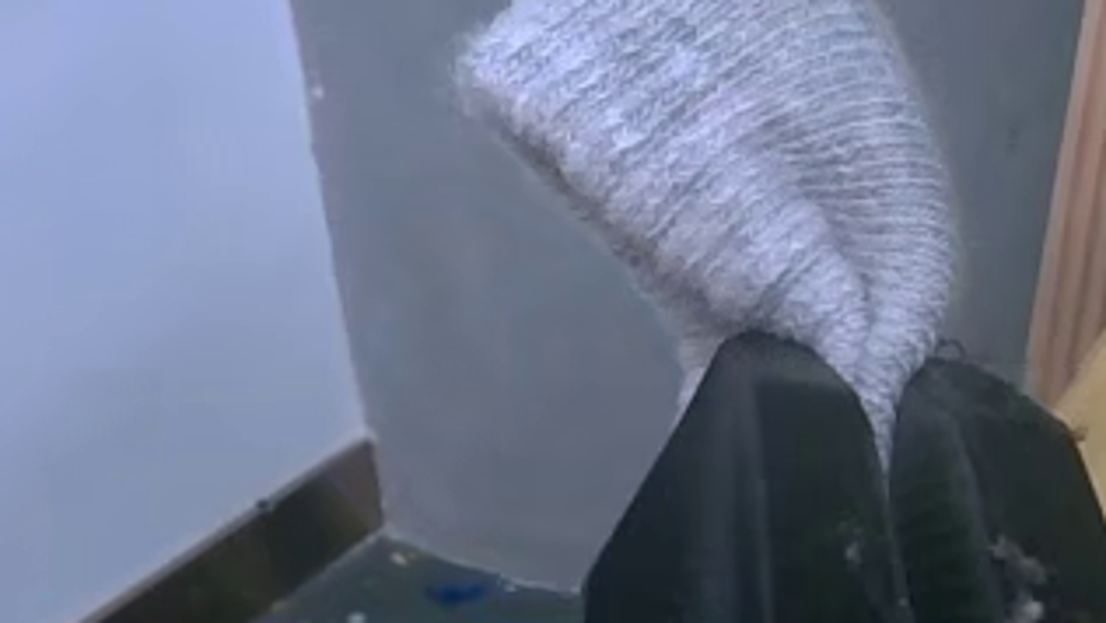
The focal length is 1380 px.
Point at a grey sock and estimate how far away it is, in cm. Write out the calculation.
Pixel: (698, 68)
Edges: (627, 264), (894, 45)
Size in the image = sqrt((894 - 627)^2 + (264 - 45)^2) = 345 px
True size: about 2.6 cm
Depth = focal length * true size / size in the image = 1380 * 2.6 / 345 = 10.4 cm
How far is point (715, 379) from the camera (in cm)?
8.3
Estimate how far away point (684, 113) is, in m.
0.097
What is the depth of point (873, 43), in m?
0.101
